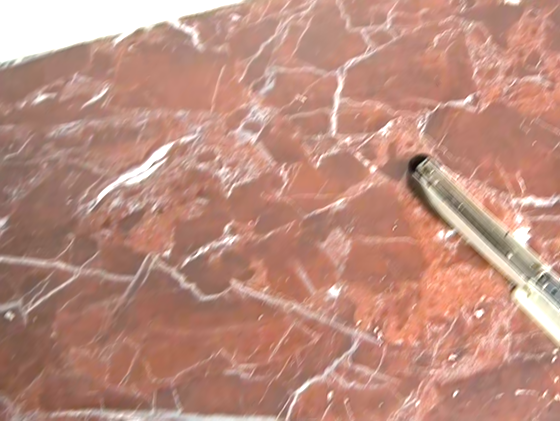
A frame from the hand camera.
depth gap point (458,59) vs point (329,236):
0.06 metres
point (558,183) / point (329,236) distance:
0.22 metres
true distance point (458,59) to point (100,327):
0.43 metres
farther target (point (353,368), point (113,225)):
Point (113,225)
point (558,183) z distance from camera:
0.37 metres
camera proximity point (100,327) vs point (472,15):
Point (100,327)
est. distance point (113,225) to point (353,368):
0.26 metres
